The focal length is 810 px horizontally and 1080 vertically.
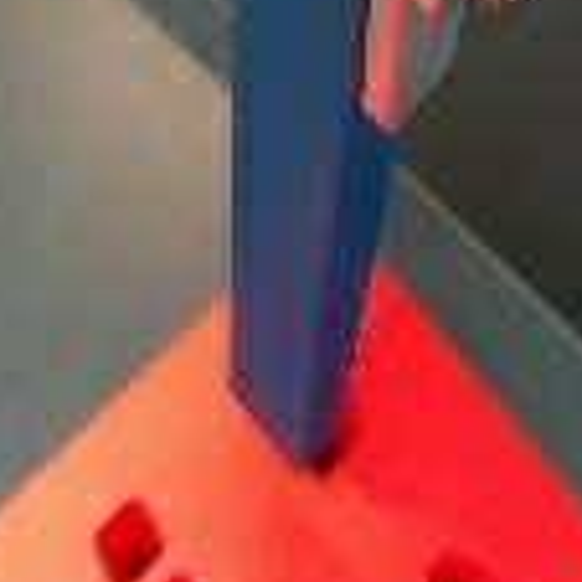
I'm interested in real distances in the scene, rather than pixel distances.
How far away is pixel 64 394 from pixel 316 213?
0.20m

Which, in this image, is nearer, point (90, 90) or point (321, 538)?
point (321, 538)

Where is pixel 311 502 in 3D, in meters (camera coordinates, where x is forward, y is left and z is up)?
(0.271, -0.007, -0.051)

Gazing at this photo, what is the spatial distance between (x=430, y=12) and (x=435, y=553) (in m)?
0.18

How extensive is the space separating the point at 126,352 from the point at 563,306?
7.46 inches

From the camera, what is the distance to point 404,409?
0.28 m

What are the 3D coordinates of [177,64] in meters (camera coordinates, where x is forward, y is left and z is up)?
(0.409, 0.059, 0.088)

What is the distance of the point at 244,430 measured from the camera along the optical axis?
0.916ft

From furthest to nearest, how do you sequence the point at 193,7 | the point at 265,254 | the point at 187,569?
the point at 193,7 > the point at 187,569 > the point at 265,254

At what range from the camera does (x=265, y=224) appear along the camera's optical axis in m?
0.19

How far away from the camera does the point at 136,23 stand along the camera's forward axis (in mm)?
421

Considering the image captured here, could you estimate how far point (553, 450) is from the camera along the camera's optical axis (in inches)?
13.14

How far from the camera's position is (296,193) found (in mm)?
175

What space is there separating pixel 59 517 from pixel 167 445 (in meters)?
0.04

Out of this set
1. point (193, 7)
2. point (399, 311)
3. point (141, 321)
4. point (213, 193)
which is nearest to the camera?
point (399, 311)

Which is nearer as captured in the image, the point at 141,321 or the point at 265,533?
the point at 265,533

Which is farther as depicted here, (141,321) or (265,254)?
(141,321)

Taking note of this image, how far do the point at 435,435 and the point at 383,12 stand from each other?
0.18 m

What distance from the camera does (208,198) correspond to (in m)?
0.38

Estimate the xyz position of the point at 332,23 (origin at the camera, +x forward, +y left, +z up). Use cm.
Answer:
(13.8, -0.7, 3.5)

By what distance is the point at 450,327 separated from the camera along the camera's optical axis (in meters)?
0.35

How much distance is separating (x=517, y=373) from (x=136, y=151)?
19.1 centimetres

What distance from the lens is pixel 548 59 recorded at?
1.032 feet
